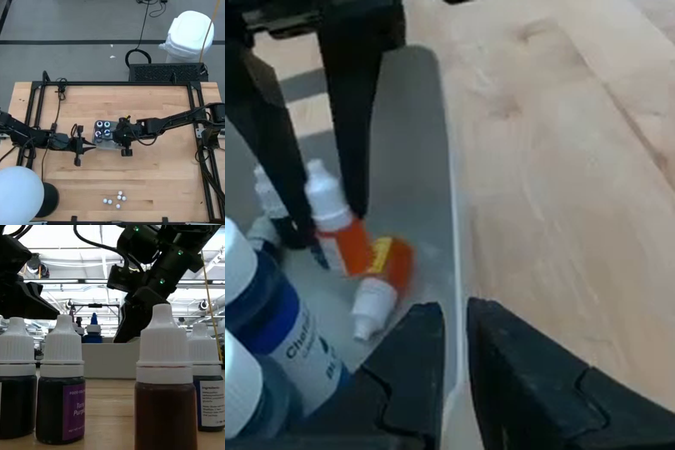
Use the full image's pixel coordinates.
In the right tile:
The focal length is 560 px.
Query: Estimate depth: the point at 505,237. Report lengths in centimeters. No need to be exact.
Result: approx. 27 cm
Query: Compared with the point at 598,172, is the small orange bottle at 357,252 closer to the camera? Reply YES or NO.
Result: YES
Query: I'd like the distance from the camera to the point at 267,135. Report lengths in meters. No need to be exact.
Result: approx. 0.19 m
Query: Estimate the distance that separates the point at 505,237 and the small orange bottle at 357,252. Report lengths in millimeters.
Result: approx. 81 mm
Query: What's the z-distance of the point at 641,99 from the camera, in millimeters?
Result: approx. 311 mm
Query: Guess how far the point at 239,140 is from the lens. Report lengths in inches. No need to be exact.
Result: approx. 11 in
